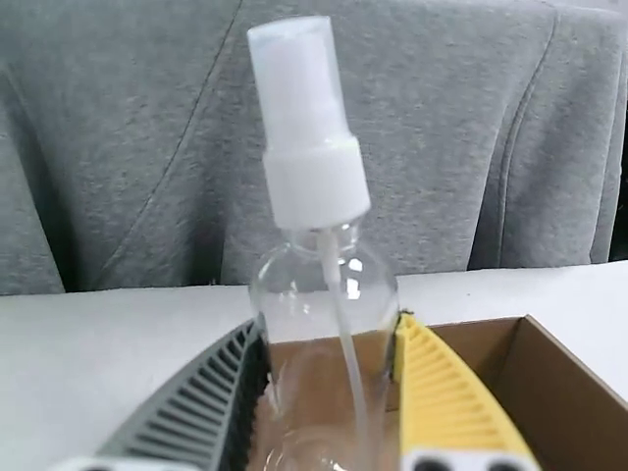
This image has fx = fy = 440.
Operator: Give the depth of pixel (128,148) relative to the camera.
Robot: Estimated at 0.340 m.
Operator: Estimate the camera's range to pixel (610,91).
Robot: 0.363 m, roughly.
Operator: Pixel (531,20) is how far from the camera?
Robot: Depth: 0.320 m.
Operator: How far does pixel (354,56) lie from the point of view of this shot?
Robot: Depth: 0.314 m.
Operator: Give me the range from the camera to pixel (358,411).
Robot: 0.120 m or so.
